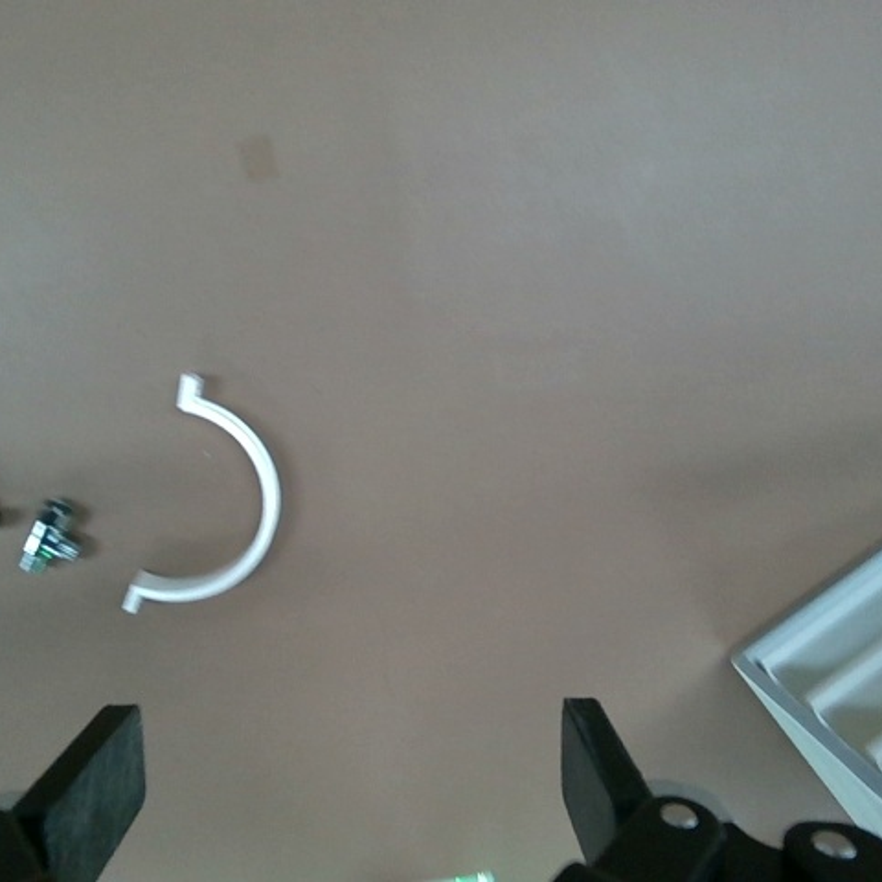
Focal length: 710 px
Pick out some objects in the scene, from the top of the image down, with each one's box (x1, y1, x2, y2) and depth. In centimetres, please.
1. white curved plastic handle: [123, 375, 281, 614], 56.1 cm
2. black metal part: [20, 498, 81, 573], 54.9 cm

